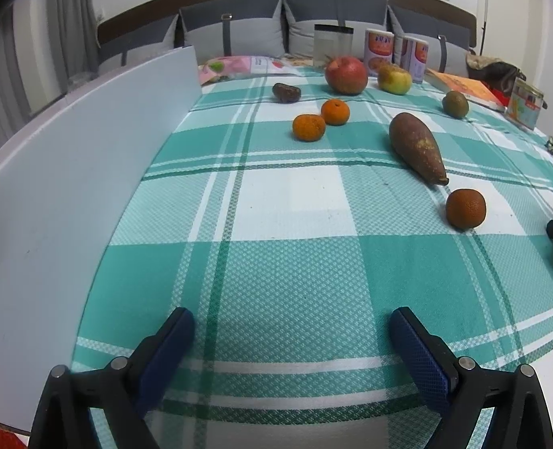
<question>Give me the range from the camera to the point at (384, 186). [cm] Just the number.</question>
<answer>17.3</answer>
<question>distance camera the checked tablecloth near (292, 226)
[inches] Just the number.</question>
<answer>6.0</answer>
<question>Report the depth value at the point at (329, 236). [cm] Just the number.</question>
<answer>14.4</answer>
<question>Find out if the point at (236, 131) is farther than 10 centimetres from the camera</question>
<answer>Yep.</answer>
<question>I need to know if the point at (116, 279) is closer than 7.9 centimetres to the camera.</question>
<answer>Nope.</answer>
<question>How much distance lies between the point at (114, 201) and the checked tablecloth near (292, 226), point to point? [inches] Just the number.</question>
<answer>5.5</answer>
